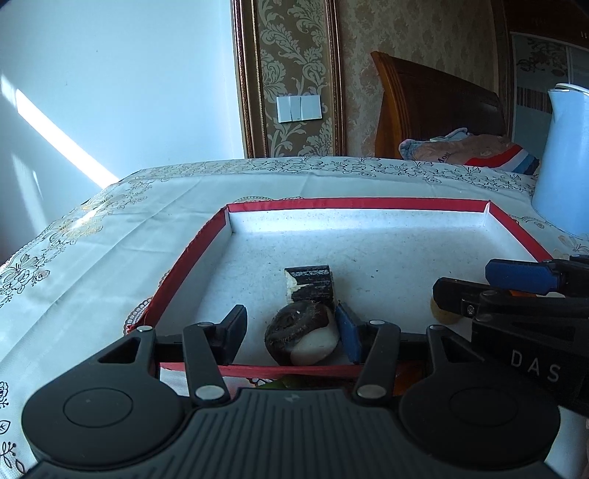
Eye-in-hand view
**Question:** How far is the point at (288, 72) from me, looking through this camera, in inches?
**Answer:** 30.8

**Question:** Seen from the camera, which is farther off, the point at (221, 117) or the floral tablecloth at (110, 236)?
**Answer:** point at (221, 117)

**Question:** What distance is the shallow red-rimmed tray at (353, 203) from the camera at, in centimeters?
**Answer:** 28.6

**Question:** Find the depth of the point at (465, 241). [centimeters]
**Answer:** 25.5

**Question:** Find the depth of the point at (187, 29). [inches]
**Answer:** 23.6

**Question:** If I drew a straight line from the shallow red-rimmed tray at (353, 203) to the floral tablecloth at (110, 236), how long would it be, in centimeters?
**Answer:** 32.0

